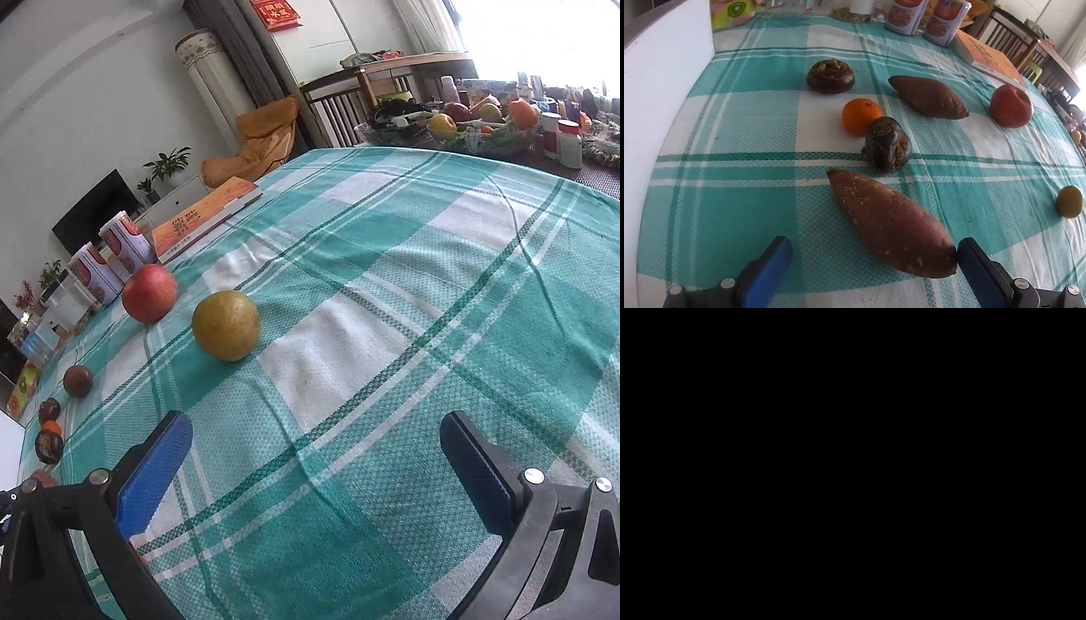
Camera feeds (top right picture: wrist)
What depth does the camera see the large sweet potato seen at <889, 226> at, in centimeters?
11.0 cm, roughly.
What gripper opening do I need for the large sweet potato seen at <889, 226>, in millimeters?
Something like 37 mm.
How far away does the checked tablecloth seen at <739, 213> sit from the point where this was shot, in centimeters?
The depth is 11.7 cm.
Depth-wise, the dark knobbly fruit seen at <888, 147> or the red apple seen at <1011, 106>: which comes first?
Closer: the dark knobbly fruit
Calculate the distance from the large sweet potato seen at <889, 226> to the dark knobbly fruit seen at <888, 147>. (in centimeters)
I get 5.5 cm.
